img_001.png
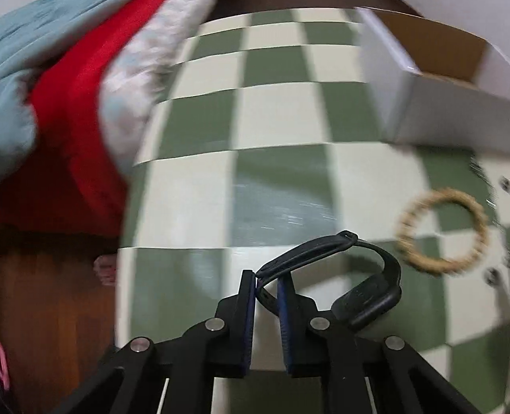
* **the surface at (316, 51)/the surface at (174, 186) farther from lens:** the surface at (316, 51)
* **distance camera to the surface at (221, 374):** 6.2 cm
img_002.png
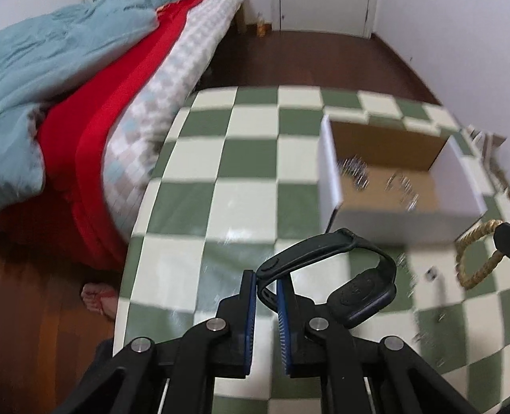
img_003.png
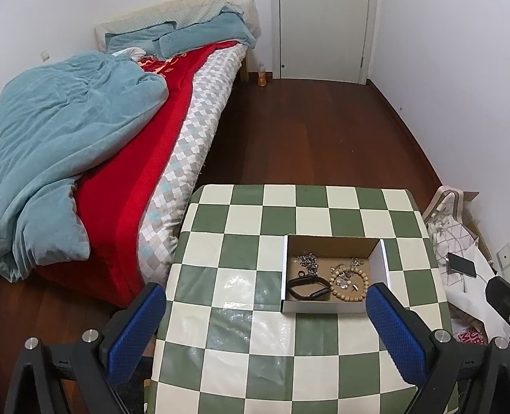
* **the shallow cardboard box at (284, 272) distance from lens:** 36.0 cm
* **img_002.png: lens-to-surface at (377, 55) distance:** 145.2 cm
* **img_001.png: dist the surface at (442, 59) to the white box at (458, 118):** 12.4 cm
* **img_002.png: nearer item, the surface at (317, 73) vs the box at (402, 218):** the box at (402, 218)
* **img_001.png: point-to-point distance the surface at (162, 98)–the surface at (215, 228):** 17.1 cm
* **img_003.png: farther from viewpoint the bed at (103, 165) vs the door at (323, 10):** the door
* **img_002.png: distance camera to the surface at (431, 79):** 101.0 cm
